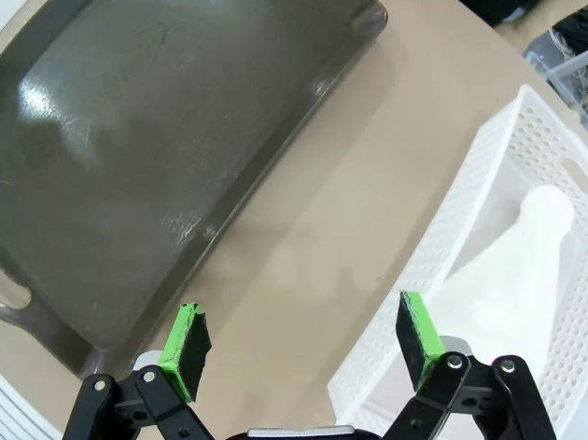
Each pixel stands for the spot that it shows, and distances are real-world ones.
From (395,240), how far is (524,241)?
12.0cm

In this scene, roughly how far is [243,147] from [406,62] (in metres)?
0.171

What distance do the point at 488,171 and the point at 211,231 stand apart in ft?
0.645

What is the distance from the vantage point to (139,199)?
0.754ft

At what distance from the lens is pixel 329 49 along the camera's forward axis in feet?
0.858

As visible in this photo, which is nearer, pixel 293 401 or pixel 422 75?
pixel 293 401

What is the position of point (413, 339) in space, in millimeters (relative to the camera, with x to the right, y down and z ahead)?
(42, 41, 107)

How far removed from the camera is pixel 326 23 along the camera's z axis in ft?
0.867

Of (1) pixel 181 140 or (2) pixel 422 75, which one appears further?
(2) pixel 422 75

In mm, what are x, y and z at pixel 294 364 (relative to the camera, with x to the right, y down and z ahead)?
(0, 107, 233)

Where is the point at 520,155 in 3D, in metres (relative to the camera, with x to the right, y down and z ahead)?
(0.216, -0.063, 0.269)

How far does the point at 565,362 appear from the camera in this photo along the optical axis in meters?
0.224

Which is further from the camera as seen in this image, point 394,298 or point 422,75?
point 422,75

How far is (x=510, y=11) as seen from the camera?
0.350 meters

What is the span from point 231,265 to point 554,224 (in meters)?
0.268

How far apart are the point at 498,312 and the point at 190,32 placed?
1.187 ft

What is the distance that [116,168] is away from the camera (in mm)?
229

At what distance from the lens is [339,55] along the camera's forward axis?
0.259m

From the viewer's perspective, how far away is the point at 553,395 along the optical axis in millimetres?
211

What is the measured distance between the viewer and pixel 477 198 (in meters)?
0.195

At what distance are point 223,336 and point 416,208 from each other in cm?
17.9
